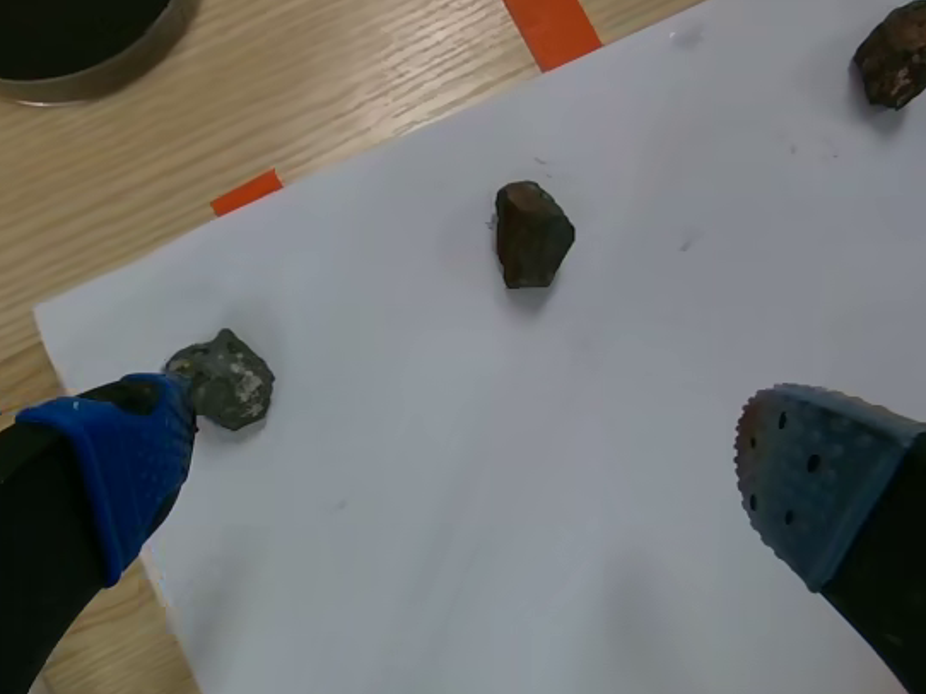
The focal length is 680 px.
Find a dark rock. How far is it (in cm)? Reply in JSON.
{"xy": [533, 233], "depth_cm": 17.0}
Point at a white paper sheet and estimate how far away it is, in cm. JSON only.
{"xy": [477, 571], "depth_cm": 18.0}
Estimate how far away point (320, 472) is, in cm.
18.2
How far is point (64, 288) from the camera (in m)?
0.185
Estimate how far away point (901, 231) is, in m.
0.191
